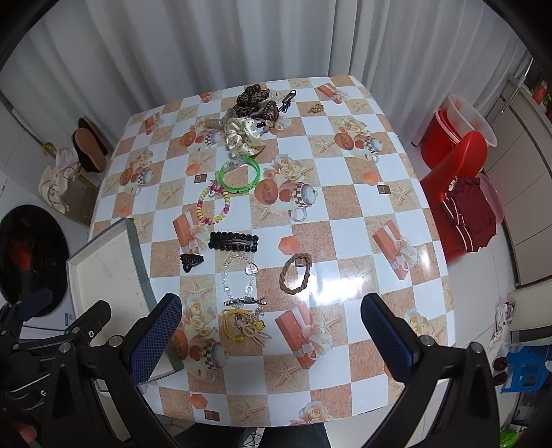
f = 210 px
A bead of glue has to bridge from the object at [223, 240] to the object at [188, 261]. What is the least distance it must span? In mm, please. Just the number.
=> 20
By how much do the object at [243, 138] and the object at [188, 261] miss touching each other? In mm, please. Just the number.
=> 195
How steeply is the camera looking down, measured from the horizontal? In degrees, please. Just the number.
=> 67
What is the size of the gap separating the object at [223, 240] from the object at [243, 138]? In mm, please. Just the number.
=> 147
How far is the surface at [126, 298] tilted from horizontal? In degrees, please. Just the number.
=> 3
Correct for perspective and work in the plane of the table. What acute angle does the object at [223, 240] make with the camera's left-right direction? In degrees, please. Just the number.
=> 6
